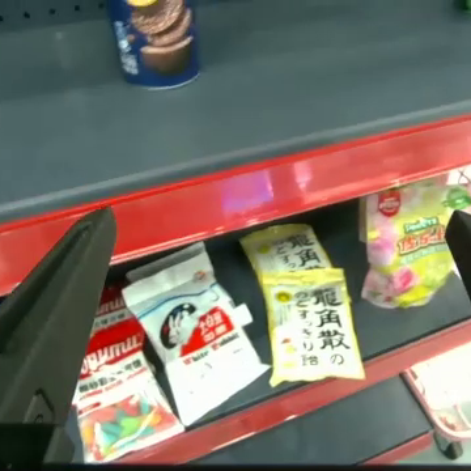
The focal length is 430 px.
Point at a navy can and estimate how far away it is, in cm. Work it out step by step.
Pixel: (155, 33)
Endpoints: (118, 45), (195, 39)
Span in pixels = sqrt((195 - 118)^2 + (45 - 39)^2) = 77 px
True span: about 6.1 cm
Distance = focal length * true span / span in pixels = 430 * 6.1 / 77 = 34.1 cm
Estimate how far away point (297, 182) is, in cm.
28.6
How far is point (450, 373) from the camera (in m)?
1.074
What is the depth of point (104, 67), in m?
0.377
